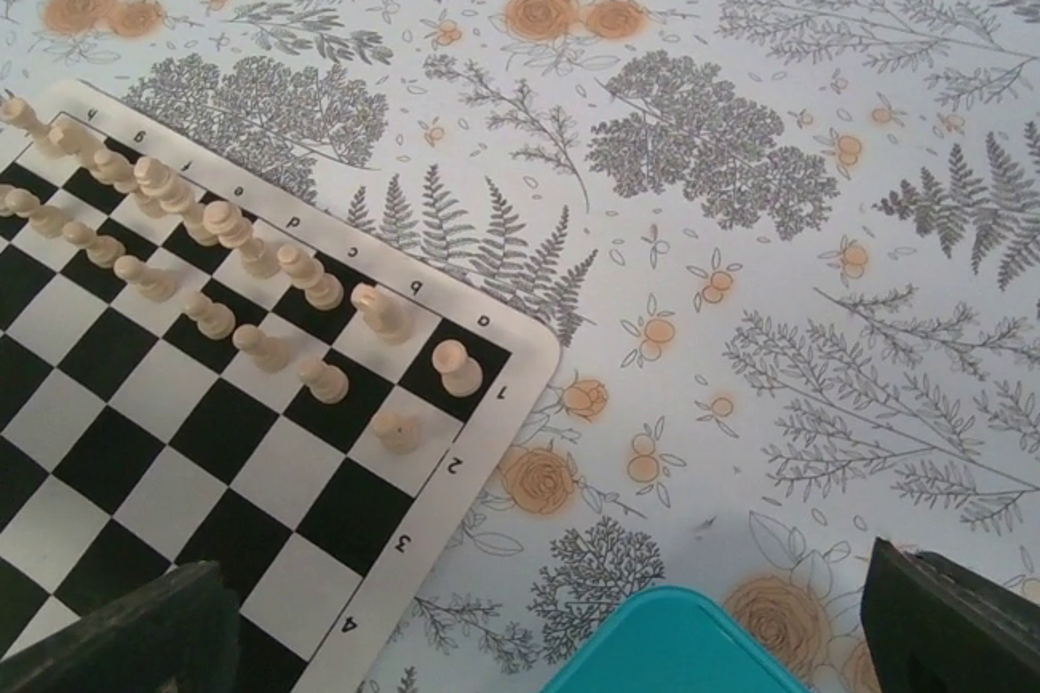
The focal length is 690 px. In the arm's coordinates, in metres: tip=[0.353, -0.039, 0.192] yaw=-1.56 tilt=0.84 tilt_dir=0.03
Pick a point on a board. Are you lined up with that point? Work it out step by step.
Board: pixel (96, 454)
Going straight down, the gripper lands at: (585, 626)
Error right in the image: about -0.216 m
Error up in the image: about 0.071 m
Image right, in the arm's axes = (cos(yaw), sin(yaw)) = (cos(-1.56), sin(-1.56)) = (0.011, -1.000)
Image up, in the arm's axes = (-sin(yaw), cos(yaw)) = (1.000, 0.011)
Move = error right * image right + error up * image up = -0.216 * (0.011, -1.000) + 0.071 * (1.000, 0.011) = (0.069, 0.217) m
Target = tip + move = (0.353, -0.039) + (0.069, 0.217) = (0.422, 0.178) m
Distance to move = sqrt(0.069^2 + 0.217^2) = 0.228 m
Lined up (within 0.02 m)? 0.228 >= 0.02, so no
